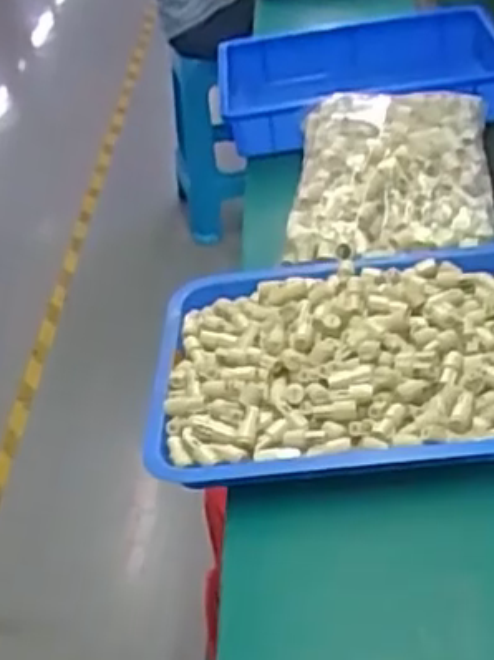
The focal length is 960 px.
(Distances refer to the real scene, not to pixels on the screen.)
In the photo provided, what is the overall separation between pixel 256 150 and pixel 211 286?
1.396 ft

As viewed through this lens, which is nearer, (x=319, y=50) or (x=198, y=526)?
(x=319, y=50)

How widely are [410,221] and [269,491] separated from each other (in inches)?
16.58

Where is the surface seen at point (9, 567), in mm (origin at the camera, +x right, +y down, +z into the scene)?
(-508, 507, 2041)

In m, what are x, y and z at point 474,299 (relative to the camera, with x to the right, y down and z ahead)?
(0.246, -0.033, 1.042)

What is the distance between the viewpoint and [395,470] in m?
0.859

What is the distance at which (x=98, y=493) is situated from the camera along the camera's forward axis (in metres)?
2.125

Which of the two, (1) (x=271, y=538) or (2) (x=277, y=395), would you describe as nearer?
(1) (x=271, y=538)

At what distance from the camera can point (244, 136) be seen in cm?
154.5

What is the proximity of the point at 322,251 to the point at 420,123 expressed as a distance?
21.6 centimetres

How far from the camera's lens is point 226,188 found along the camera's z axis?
2666mm

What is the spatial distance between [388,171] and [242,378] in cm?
36.4

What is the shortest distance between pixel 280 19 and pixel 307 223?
1134mm

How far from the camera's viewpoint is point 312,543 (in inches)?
31.67

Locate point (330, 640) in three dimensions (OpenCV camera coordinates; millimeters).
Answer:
(65, 243, 731)

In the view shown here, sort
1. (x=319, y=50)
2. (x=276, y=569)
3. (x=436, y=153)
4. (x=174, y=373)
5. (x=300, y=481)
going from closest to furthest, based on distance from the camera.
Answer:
(x=276, y=569)
(x=300, y=481)
(x=174, y=373)
(x=436, y=153)
(x=319, y=50)

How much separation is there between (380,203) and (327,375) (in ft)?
1.013

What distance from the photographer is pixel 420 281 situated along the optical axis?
1.055 m

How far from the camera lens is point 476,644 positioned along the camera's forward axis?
711 millimetres

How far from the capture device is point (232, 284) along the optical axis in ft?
3.732

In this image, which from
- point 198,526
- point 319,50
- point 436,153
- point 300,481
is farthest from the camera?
point 198,526

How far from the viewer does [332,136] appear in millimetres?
1251

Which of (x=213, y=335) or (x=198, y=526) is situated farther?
(x=198, y=526)
